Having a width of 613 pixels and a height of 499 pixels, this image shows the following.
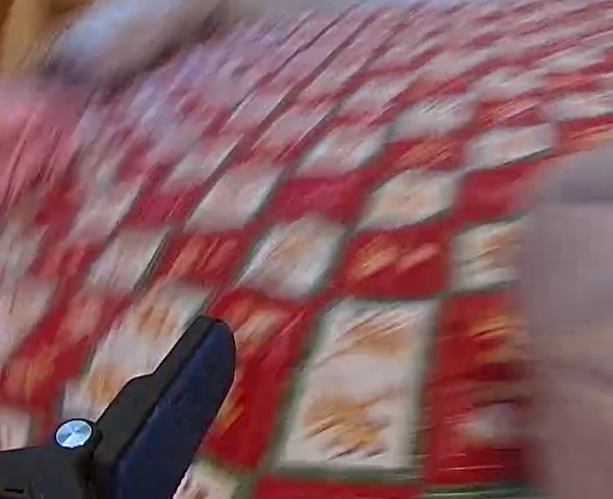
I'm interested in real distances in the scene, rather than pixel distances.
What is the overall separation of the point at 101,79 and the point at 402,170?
2.631 feet

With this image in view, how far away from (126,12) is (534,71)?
3.166 feet

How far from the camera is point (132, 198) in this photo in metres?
0.64

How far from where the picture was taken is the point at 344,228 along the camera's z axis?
490 mm

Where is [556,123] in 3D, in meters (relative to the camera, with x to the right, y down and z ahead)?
(0.286, -0.143, 0.557)

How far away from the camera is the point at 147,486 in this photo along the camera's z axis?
8.0cm

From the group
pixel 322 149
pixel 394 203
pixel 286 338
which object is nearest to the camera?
pixel 286 338

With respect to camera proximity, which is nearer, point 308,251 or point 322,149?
point 308,251

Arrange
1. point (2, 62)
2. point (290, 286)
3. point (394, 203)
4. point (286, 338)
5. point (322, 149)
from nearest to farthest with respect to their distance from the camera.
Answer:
point (286, 338), point (290, 286), point (394, 203), point (322, 149), point (2, 62)

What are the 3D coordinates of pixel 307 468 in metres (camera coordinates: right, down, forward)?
(-0.005, 0.130, 0.302)

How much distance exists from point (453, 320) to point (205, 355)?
295 millimetres

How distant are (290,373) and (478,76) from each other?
1.847 feet

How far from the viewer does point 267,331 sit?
0.40 meters

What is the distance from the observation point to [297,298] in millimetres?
430

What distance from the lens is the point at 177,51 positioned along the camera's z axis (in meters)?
1.27

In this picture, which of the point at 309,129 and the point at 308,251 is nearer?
the point at 308,251

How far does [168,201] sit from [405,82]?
395 mm

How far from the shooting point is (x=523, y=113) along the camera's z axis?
0.60 meters

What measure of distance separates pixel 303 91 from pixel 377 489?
66.7cm

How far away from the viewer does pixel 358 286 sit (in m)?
0.43

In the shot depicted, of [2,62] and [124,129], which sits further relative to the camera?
[2,62]

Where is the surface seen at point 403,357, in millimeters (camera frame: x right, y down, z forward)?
(64, 75, 357)

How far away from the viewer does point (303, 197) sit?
54.7 centimetres
